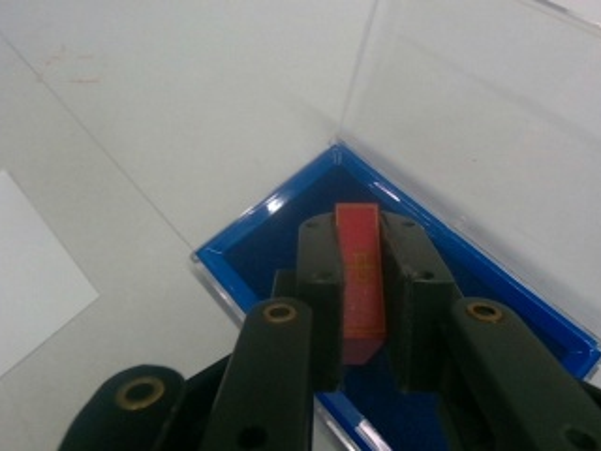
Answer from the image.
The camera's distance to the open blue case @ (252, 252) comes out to 17 cm.
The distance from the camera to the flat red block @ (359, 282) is 9 cm.
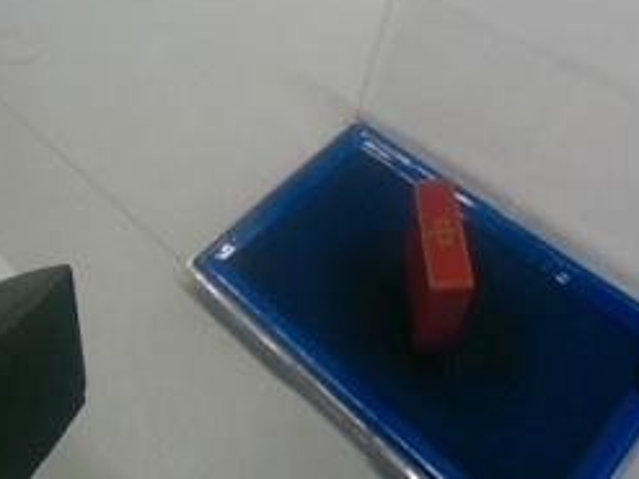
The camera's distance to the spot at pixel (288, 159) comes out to 23 cm.
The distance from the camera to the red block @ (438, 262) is 13 cm.
